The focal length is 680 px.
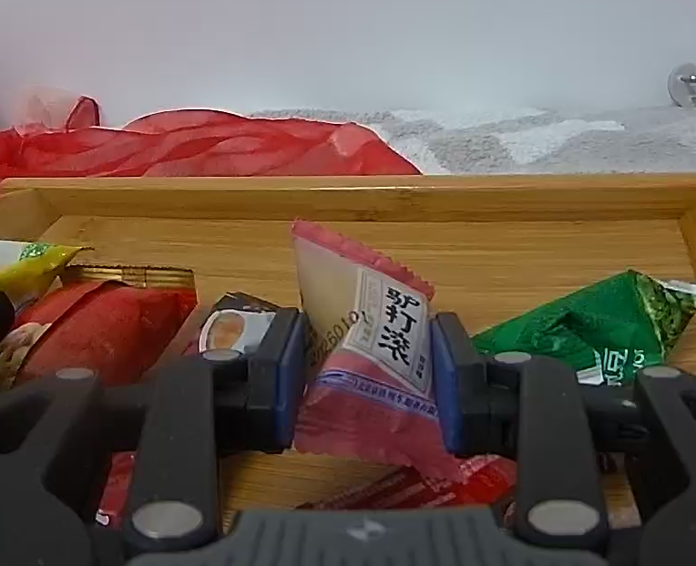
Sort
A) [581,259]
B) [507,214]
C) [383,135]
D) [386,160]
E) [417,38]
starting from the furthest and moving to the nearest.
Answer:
[417,38], [383,135], [386,160], [507,214], [581,259]

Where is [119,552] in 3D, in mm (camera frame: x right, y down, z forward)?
(-22, 27, 60)

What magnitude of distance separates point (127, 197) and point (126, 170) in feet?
0.280

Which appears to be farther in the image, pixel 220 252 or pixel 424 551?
pixel 220 252

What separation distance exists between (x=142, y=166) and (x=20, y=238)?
10.3 cm

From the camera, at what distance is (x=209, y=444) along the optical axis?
0.077m

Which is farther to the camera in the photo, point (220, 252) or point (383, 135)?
point (383, 135)

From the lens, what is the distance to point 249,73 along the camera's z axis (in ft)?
1.614

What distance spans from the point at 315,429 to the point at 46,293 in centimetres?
12.2

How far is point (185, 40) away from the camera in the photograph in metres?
0.486

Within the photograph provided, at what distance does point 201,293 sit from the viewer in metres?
0.255

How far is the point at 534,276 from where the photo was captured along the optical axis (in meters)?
0.235

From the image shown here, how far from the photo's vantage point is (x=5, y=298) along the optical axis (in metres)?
0.188

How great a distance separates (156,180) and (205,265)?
64 mm

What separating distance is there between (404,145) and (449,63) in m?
0.131

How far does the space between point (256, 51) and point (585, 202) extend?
12.28 inches

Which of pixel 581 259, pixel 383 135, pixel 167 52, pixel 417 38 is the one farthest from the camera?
pixel 167 52

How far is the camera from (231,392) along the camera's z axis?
103mm

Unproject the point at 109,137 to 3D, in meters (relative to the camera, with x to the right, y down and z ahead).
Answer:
(-0.159, -0.093, 0.425)

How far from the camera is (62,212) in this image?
32.5cm

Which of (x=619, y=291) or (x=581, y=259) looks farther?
(x=581, y=259)

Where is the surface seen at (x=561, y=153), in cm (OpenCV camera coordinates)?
(11.2, -6.6, 34.0)

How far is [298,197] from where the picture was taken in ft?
0.939
